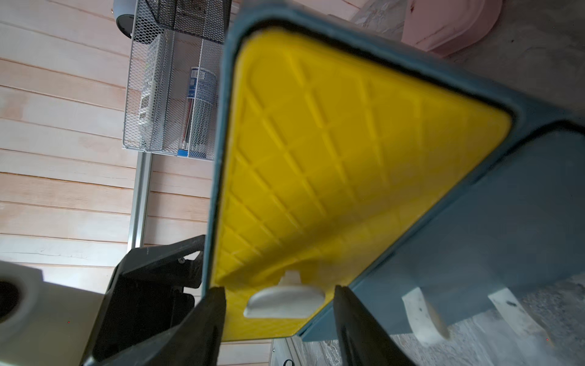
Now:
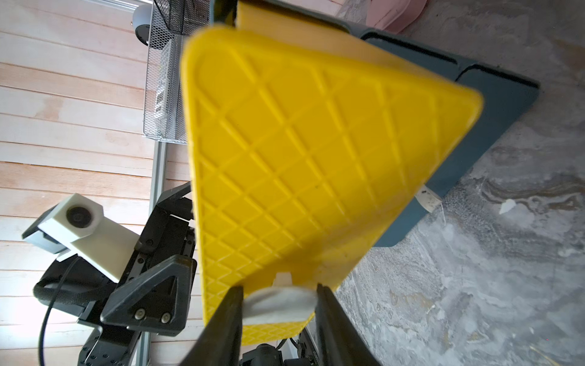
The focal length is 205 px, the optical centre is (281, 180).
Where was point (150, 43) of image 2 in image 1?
[135, 36]
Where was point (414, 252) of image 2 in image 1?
[466, 347]
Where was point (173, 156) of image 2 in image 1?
[160, 167]
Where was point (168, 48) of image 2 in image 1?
[156, 45]
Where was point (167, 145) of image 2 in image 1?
[153, 155]
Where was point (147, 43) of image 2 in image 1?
[131, 35]
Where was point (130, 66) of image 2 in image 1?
[112, 60]
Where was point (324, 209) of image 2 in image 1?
moved
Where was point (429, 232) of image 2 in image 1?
[492, 330]
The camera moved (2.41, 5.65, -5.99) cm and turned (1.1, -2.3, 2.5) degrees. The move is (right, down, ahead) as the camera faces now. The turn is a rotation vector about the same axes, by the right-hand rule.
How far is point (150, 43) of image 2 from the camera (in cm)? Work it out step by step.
Same point in image 1: (135, 36)
Lens distortion: small, but non-square pixels can throw off triangulation
Depth by eye ≈ 46.1 cm
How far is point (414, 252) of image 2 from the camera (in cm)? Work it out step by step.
Same point in image 1: (466, 347)
Lens distortion: small, but non-square pixels can throw off triangulation
Depth by eye ≈ 22.9 cm
